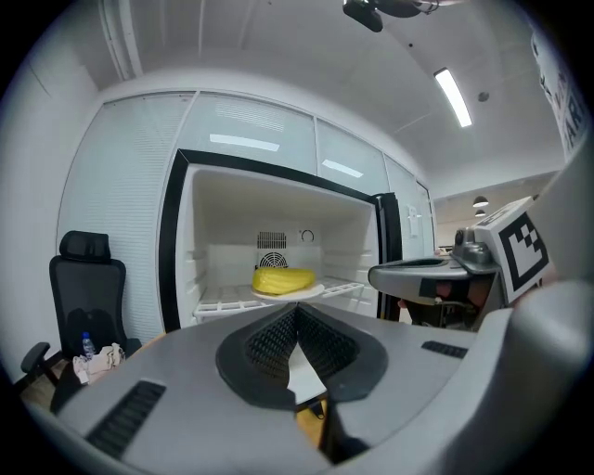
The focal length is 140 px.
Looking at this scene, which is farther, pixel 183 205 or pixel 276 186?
pixel 276 186

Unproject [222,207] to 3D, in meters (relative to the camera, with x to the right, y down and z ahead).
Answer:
(-0.150, -0.057, 0.258)

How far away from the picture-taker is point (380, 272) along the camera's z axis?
13.4 cm

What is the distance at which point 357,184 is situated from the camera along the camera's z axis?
4.118ft

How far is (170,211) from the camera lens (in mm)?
125

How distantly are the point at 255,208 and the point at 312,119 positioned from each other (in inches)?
54.55

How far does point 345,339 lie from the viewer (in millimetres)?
61

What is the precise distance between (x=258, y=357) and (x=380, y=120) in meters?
3.005

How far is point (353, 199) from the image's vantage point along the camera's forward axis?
10.66 inches

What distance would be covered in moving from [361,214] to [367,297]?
7.98 inches

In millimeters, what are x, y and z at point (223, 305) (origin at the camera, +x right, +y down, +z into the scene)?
(-115, 109, 189)

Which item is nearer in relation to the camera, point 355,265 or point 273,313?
point 273,313

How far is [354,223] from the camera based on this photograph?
34.8cm

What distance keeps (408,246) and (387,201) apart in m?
1.919

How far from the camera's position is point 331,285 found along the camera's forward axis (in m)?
0.324

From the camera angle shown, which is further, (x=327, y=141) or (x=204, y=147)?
(x=327, y=141)

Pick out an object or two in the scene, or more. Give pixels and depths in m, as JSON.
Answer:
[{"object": "corn", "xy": [284, 279], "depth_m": 0.238}]

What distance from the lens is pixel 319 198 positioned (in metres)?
0.258
